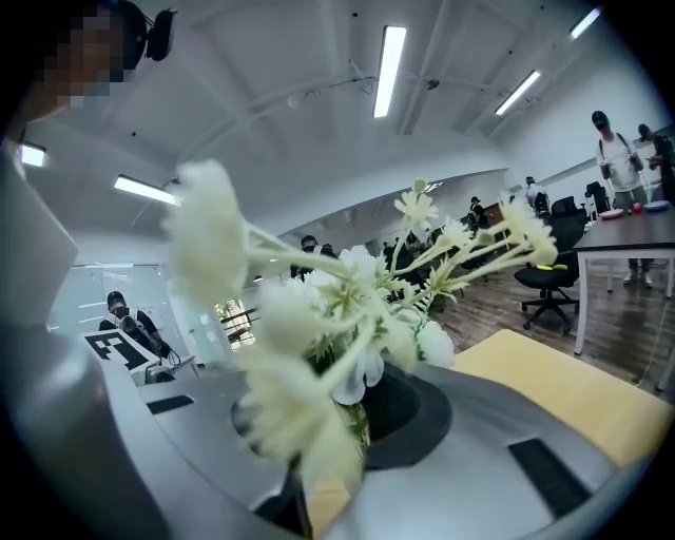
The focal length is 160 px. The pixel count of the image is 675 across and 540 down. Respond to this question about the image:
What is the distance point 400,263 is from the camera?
104.53 inches

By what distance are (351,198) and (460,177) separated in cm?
288.2

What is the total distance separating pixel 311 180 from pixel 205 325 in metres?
4.032

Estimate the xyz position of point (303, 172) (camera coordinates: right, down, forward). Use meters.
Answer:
(-0.782, -2.183, 3.057)

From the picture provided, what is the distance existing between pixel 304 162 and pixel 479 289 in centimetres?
432.9

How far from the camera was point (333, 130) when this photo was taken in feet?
8.877

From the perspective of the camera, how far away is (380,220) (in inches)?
228.74

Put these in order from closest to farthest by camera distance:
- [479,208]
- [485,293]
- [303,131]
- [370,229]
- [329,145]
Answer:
[485,293] < [303,131] < [329,145] < [479,208] < [370,229]

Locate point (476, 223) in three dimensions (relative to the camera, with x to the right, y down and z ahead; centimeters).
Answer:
(414.2, -153.3, 384.0)

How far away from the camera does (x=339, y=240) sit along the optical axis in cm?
594.7

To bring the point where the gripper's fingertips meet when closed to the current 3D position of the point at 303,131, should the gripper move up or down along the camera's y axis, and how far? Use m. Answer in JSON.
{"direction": "up", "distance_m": 2.915}

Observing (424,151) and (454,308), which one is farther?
(424,151)

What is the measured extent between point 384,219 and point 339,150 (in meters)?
3.355

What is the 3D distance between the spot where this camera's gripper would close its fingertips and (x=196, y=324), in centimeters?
441.2

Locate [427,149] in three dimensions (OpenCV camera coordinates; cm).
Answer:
(209.7, -296.1, 293.5)

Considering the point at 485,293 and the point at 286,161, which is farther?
the point at 286,161

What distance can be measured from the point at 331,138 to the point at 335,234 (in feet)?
10.984

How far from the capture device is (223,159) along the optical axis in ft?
7.694

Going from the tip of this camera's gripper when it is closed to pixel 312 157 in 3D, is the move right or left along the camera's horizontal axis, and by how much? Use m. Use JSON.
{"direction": "left", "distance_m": 0.581}

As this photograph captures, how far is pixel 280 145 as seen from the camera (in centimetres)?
271.1

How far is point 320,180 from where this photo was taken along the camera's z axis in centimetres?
305.7

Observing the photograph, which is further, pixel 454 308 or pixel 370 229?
pixel 370 229

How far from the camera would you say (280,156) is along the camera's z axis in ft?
9.854

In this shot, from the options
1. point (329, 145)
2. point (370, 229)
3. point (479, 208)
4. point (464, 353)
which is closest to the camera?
point (464, 353)

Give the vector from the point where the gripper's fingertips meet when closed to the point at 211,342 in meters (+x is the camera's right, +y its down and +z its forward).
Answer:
(-2.972, 1.547, 2.846)

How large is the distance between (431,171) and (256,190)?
3979mm

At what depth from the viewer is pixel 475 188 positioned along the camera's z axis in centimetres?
435.4
